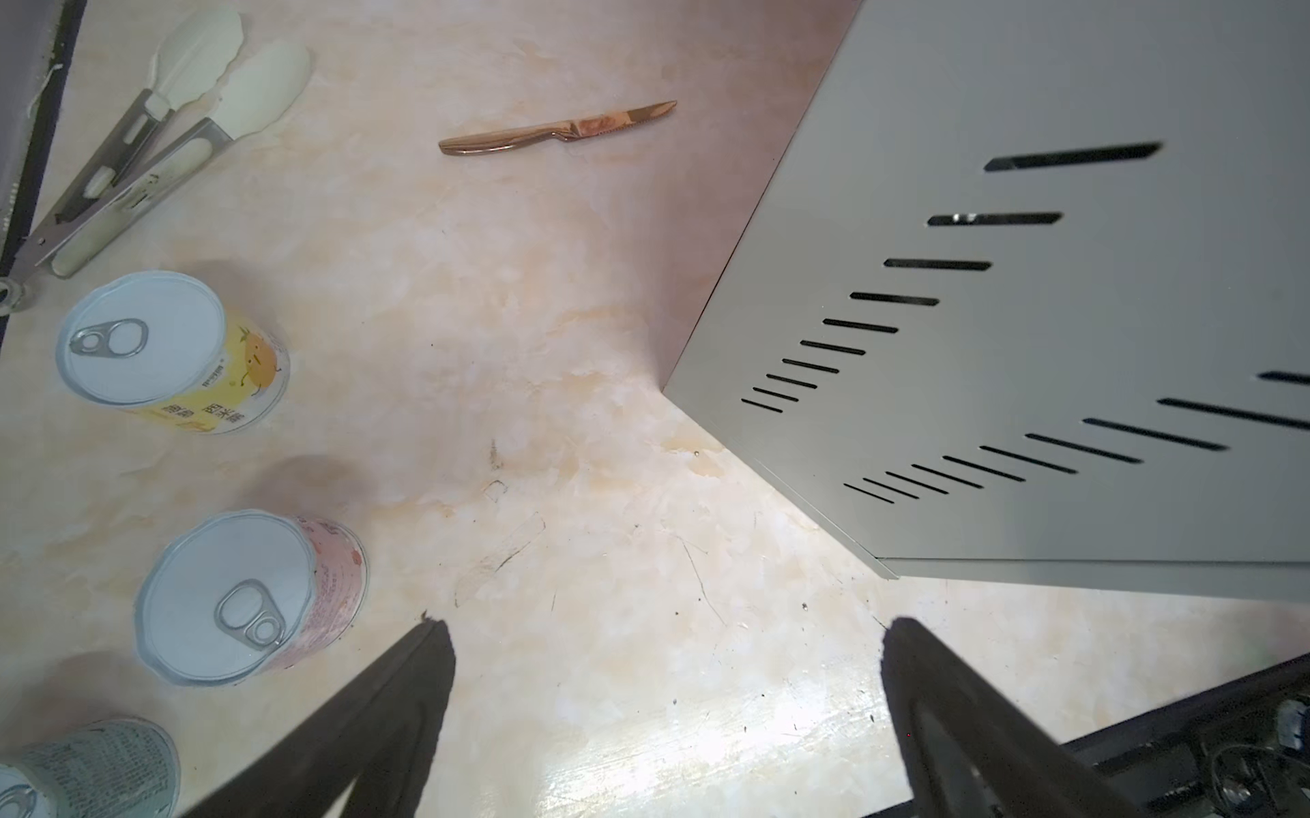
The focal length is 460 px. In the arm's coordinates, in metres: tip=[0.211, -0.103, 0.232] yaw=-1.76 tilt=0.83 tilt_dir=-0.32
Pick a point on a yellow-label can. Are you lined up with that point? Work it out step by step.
Yellow-label can: at (172, 352)
Going straight down, the gripper lands at: (609, 599)
Offset right in the image ≈ -0.241 m
Offset up in the image ≈ 0.122 m
Image right, in the arm's axes = (cos(yaw), sin(yaw)) = (cos(-1.76), sin(-1.76)) = (-0.188, -0.982)
Image up, in the arm's axes = (-sin(yaw), cos(yaw)) = (0.982, -0.188)
Move = offset right × image right + offset up × image up = -0.241 × (-0.188, -0.982) + 0.122 × (0.982, -0.188) = (0.165, 0.214) m
New position = tip + move = (0.211, -0.103) + (0.165, 0.214) = (0.376, 0.111) m
Distance to move = √(0.165² + 0.214²) = 0.270 m
Lined up (within 0.02 m)? 0.270 ≥ 0.02, so no
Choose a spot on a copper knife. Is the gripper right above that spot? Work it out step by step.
Copper knife: at (556, 130)
Going straight down, the gripper lands at: (609, 599)
Offset right in the image ≈ -0.059 m
Offset up in the image ≈ 0.355 m
Image right, in the arm's axes = (cos(yaw), sin(yaw)) = (cos(-1.76), sin(-1.76)) = (-0.188, -0.982)
Image up, in the arm's axes = (-sin(yaw), cos(yaw)) = (0.982, -0.188)
Move = offset right × image right + offset up × image up = -0.059 × (-0.188, -0.982) + 0.355 × (0.982, -0.188) = (0.360, -0.009) m
New position = tip + move = (0.211, -0.103) + (0.360, -0.009) = (0.571, -0.112) m
Distance to move = √(0.360² + (-0.009)²) = 0.360 m
Lined up (within 0.02 m)? 0.360 ≥ 0.02, so no
